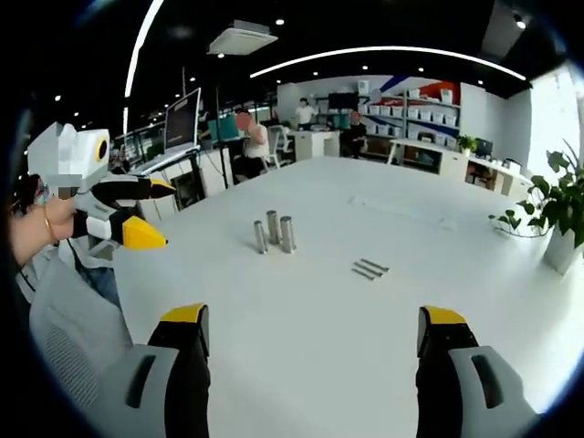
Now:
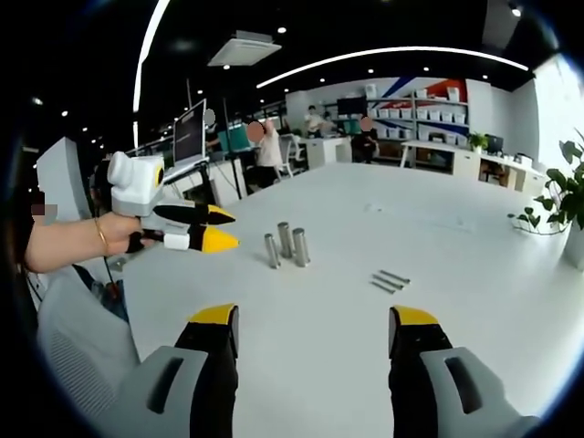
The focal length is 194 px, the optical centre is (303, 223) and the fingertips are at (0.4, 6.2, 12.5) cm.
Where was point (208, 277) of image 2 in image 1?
[199, 262]
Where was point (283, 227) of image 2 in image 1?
[271, 215]
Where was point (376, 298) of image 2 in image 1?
[358, 285]
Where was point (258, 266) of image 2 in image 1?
[247, 252]
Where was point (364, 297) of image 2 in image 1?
[346, 284]
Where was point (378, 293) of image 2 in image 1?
[359, 280]
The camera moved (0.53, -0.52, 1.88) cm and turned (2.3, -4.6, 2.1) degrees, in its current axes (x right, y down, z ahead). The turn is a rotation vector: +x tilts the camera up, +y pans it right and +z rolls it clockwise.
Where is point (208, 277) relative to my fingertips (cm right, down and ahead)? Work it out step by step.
Same point in image 1: (199, 262)
Lens distortion: too large to triangulate
Depth by eye: about 31.4 cm
Right of the camera: about -17.3 cm
Down from the camera: about 9.9 cm
Offset = (right, down, depth) - fingertips = (-17.3, 9.9, 31.4) - (0.4, 6.2, 12.5) = (-17.7, 3.7, 18.9) cm
Between the fingers? no
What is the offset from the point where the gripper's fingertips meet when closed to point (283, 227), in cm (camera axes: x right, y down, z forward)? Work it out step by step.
Same point in image 1: (271, 215)
Lens distortion: small
Without the rotation = (271, 215) rotated by (-2.3, 4.6, -2.1) degrees = (287, 224)
Disparity in x = 287 - 283 = 4 px, too small to triangulate
Depth by eye: about 32.4 cm
Right of the camera = (x - centre x) * depth / focal length = (283 - 303) * 32.4 / 194 = -3.3 cm
Down from the camera = (y - centre y) * depth / focal length = (227 - 223) * 32.4 / 194 = 0.7 cm
Offset = (right, down, depth) - fingertips = (-3.3, 0.7, 32.4) - (0.4, 6.2, 12.5) = (-3.7, -5.5, 19.9) cm
Between the fingers? no
